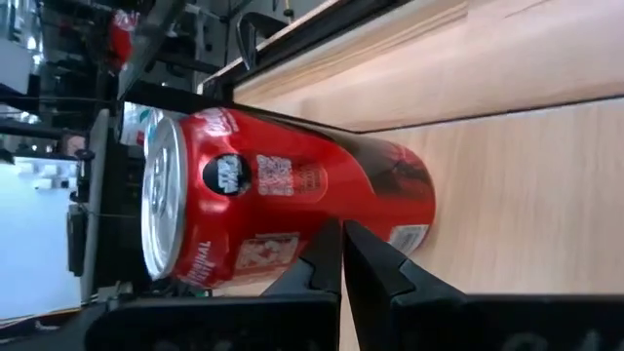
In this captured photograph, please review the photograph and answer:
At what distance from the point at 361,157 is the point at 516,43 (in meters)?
0.124

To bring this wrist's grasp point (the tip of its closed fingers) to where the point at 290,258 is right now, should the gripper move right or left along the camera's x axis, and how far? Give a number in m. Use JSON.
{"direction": "left", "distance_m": 0.020}

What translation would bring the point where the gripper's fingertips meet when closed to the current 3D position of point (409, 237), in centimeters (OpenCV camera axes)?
(3.2, 1.0, 3.7)

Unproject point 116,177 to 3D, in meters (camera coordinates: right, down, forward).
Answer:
(-0.491, 0.006, 0.761)

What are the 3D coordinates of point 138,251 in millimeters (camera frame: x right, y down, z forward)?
(-455, 192, 795)

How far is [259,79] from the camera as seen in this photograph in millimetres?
429

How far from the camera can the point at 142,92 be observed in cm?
13.1

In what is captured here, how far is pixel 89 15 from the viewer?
2287mm

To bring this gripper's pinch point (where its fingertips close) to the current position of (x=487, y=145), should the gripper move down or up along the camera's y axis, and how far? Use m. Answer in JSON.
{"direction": "up", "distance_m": 0.032}

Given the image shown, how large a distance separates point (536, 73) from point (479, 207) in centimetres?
8.6

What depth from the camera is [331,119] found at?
301 mm

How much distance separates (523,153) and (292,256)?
103 mm

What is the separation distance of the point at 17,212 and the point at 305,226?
2.988 m

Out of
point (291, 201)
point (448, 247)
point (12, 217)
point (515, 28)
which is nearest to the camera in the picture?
point (291, 201)

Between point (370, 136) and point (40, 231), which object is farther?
point (40, 231)

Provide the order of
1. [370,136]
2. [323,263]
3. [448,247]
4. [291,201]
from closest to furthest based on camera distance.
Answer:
[323,263]
[291,201]
[448,247]
[370,136]

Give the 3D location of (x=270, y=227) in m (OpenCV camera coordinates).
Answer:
(-0.015, 0.016, 0.099)

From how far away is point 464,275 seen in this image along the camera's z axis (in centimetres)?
14.6

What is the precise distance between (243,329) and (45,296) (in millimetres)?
3117

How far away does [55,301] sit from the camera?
2.305 m

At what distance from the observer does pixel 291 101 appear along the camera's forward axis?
1.189 feet

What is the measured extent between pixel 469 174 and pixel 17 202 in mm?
3009

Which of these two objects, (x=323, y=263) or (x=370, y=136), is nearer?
(x=323, y=263)

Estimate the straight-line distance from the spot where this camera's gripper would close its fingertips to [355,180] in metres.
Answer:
0.022

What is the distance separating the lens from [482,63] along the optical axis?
19.1 centimetres

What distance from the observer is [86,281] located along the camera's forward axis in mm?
743
